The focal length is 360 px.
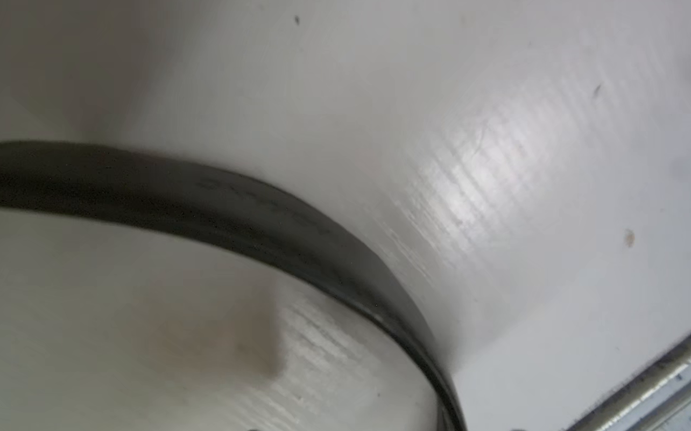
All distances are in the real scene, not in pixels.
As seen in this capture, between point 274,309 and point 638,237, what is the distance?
0.109m

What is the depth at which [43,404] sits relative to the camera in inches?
4.32

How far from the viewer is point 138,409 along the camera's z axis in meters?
0.111

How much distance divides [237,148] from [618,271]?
114 mm

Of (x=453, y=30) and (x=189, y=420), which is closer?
(x=453, y=30)

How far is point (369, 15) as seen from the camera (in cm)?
8.2

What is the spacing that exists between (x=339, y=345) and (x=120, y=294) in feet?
0.194

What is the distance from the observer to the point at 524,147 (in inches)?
3.55

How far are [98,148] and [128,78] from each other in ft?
0.054

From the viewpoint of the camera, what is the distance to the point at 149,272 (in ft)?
0.324

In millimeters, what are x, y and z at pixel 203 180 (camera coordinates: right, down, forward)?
(-32, -7, 88)

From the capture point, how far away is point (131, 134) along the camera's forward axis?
0.089 meters

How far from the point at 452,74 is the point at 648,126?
0.056 m

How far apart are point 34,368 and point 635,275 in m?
0.177

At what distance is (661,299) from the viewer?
105mm

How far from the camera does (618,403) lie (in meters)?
0.117

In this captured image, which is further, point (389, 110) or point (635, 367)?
point (635, 367)

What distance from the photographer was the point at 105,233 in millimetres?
96

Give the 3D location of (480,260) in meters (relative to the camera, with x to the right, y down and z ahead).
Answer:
(0.039, 0.012, 0.099)

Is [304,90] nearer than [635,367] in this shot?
Yes

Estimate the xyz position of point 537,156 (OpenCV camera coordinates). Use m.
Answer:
(0.051, -0.015, 0.091)
